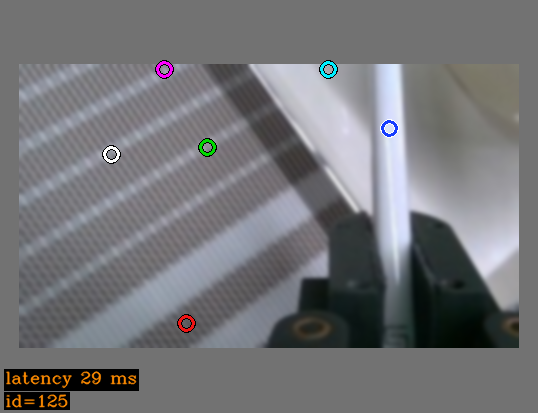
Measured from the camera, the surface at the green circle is 5.9 in away.
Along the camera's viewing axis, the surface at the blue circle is 4.0 in out.
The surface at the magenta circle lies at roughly 6.0 in from the camera.
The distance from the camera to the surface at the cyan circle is 6.2 in.
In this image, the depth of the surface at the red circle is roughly 5.6 in.
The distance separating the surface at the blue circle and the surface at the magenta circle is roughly 3.2 in.
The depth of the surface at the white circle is 5.8 in.
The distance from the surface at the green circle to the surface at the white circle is 1.1 in.
